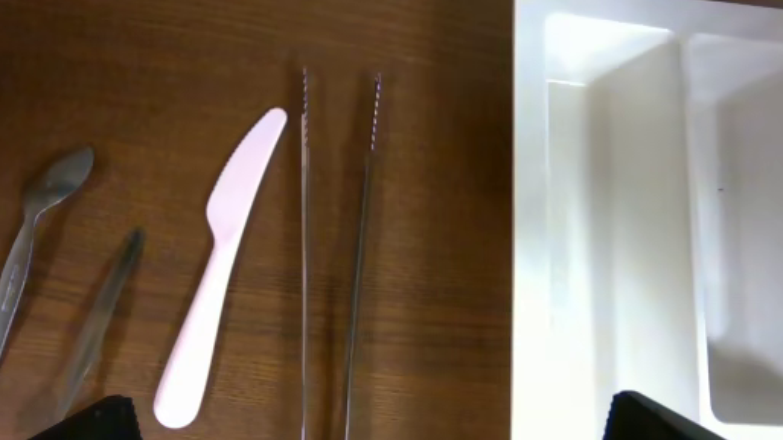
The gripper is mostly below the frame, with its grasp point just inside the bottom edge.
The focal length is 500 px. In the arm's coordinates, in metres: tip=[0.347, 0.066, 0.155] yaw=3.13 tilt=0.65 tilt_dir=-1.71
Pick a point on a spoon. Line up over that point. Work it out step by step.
Spoon: at (19, 276)
Going straight down, the gripper lands at: (343, 370)
Gap right in the image ~ -0.164 m
Gap up in the image ~ 0.045 m
Image right, in the arm's axes = (cos(yaw), sin(yaw)) = (cos(3.13), sin(3.13)) = (-1.000, 0.012)
Image up, in the arm's axes = (-sin(yaw), cos(yaw)) = (-0.012, -1.000)
Move = gap right * image right + gap up * image up = -0.164 * (-1.000, 0.012) + 0.045 * (-0.012, -1.000) = (0.163, -0.047) m
New position = tip + move = (0.347, 0.066) + (0.163, -0.047) = (0.510, 0.019) m
Length of the move = sqrt(0.163**2 + (-0.047)**2) = 0.170 m
Lined up before moving (within 0.02 m)? 0.170 >= 0.02, so no
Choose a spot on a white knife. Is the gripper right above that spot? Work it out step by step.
White knife: at (217, 276)
Going straight down, the gripper lands at: (343, 370)
Gap right in the image ~ -0.066 m
Gap up in the image ~ 0.046 m
Image right, in the arm's axes = (cos(yaw), sin(yaw)) = (cos(3.13), sin(3.13)) = (-1.000, 0.012)
Image up, in the arm's axes = (-sin(yaw), cos(yaw)) = (-0.012, -1.000)
Move = gap right * image right + gap up * image up = -0.066 * (-1.000, 0.012) + 0.046 * (-0.012, -1.000) = (0.065, -0.047) m
New position = tip + move = (0.347, 0.066) + (0.065, -0.047) = (0.412, 0.019) m
Length of the move = sqrt(0.065**2 + (-0.047)**2) = 0.080 m
Lined up (within 0.02 m)? 0.080 >= 0.02, so no
